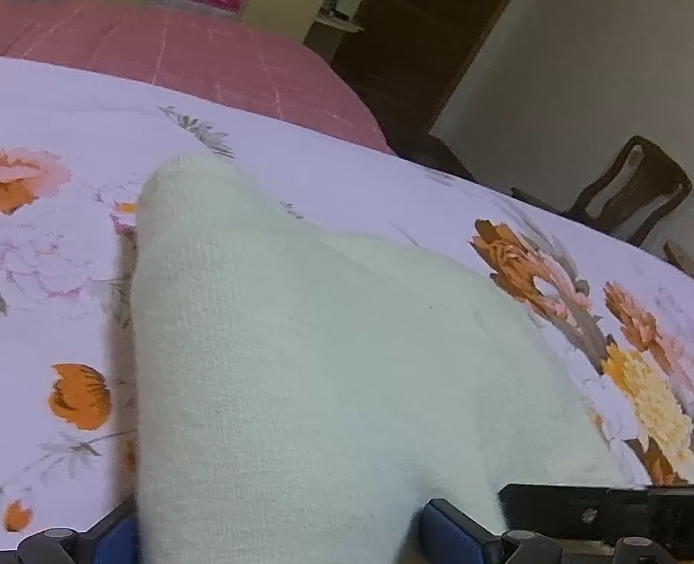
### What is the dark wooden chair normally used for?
sitting on

### Find the depth of the small cream-white knitted cloth near column 290, row 351. Use inches.
approx. 5.5 in

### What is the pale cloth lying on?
a floral-patterned sheet

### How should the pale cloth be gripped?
Pinch a raised fold or edge gently and lift slowly so it doesn't slip or drag the sheet beneath.

